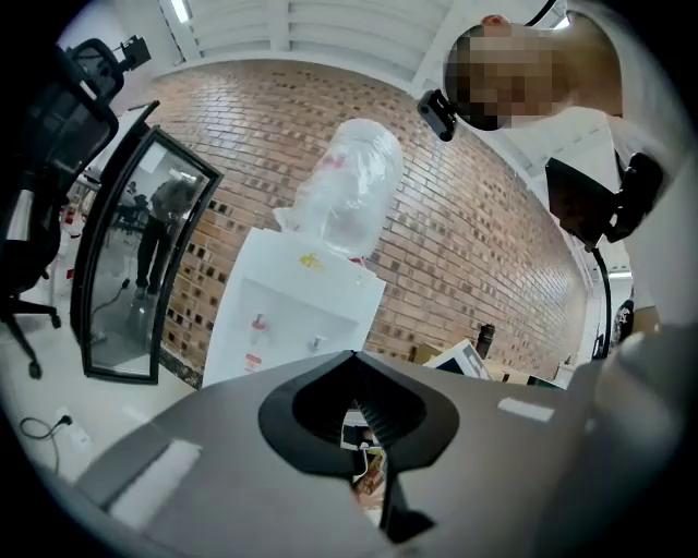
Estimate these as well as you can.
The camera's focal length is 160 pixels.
Which of point (236, 306) and point (408, 176) is at the greater distance from the camera?

point (408, 176)

Point (501, 264) closer than 200 centimetres to the lens?

yes

Camera-to-point (453, 331) range, in centimeters? Digits only.

79.7

Tell me the distance from the viewpoint to point (337, 255). Answer in centimeters. Digits only.

30.5

What distance is point (354, 346) from the camera at, in centimeters? Digits only.

30.6

